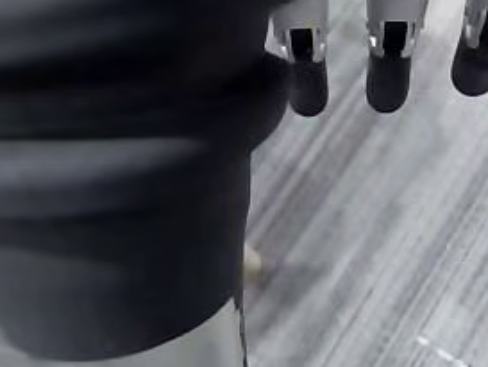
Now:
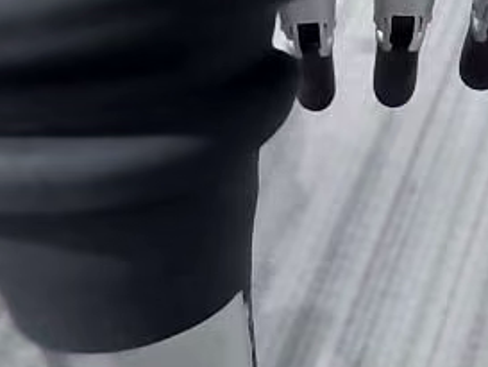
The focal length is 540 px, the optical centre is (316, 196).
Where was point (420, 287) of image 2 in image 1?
out of view
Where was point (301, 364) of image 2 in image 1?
[422, 305]
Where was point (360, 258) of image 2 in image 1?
out of view
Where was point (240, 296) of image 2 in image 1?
on the gripper
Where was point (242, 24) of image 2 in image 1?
on the gripper
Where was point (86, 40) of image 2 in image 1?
on the gripper
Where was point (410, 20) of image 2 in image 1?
on the gripper
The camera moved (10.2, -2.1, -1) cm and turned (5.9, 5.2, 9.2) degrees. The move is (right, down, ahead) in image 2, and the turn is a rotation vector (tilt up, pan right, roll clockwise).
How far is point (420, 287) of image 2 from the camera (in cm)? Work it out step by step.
Same point in image 1: out of view, so can't triangulate
Depth ≈ 59.6 cm
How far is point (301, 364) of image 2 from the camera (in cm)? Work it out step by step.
Same point in image 1: (422, 305)
Lens distortion: small
With the camera's turn undone = (422, 305) rotated by (-5.9, -5.2, -9.2) degrees = (395, 347)
Parallax in x = 395 - 301 = 94 px
Pixels from centre = 395 - 316 = 79 px
Depth = (focal length × move right - pixels from centre × move ahead) / parallax = (540 × 10.2 - 79 × (-1)) / 94 = (5508 - (-79)) / 94 = 5587 / 94 = 59.4 cm
